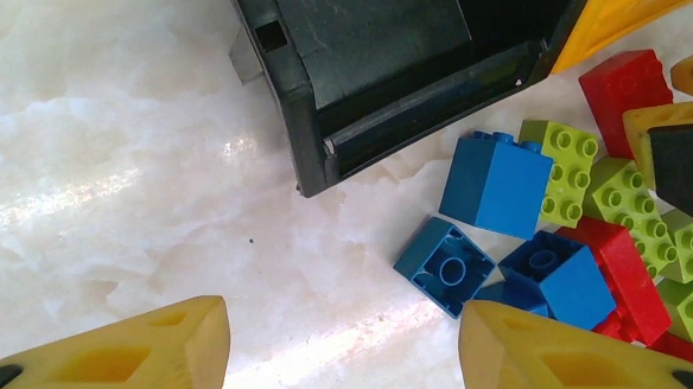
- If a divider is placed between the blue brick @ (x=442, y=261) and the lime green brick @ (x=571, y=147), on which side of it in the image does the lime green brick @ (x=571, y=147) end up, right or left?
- right
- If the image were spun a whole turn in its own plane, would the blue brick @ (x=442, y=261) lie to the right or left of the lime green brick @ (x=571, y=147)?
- left
